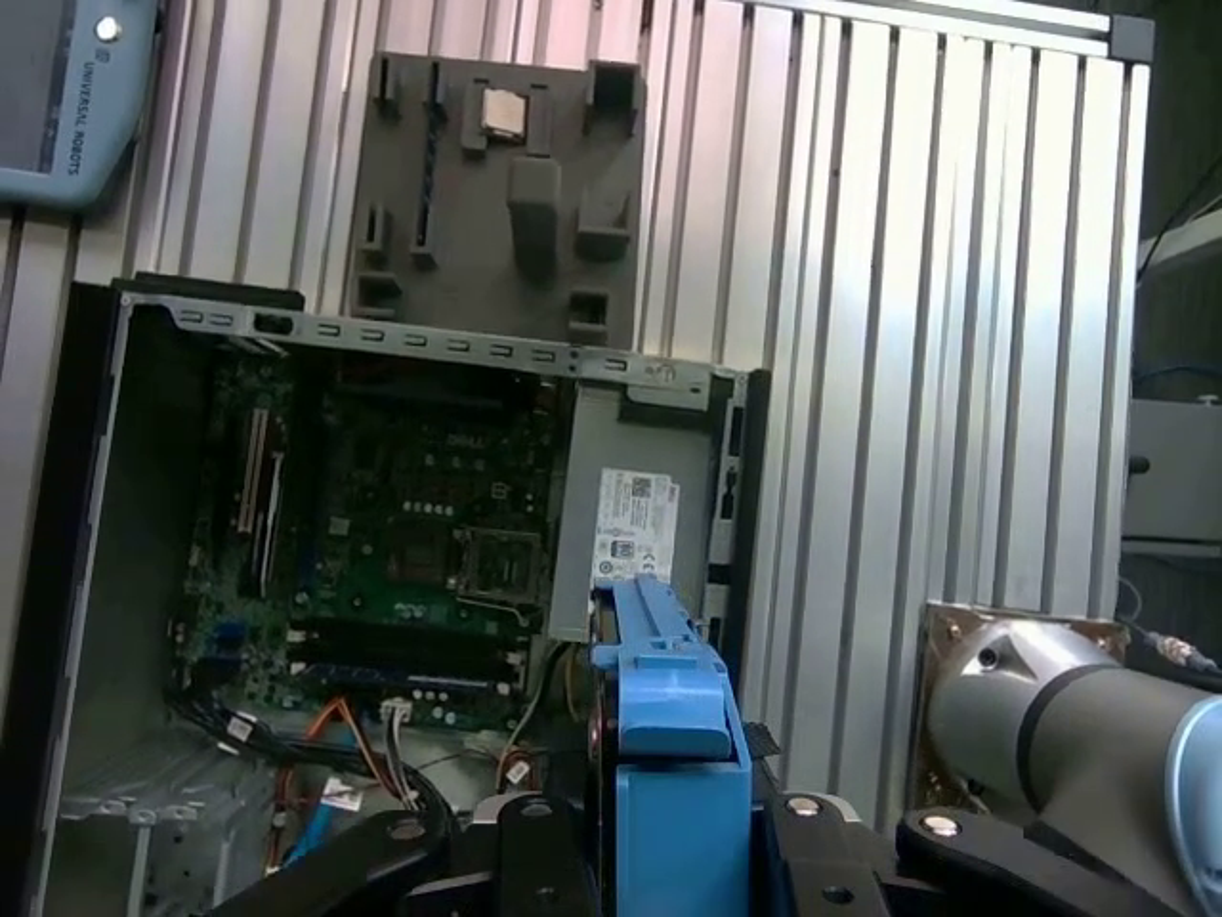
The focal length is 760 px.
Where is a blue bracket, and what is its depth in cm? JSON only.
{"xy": [684, 759], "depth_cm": 12.2}
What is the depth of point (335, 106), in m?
0.564
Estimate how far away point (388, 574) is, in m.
0.532
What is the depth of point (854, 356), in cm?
58.8
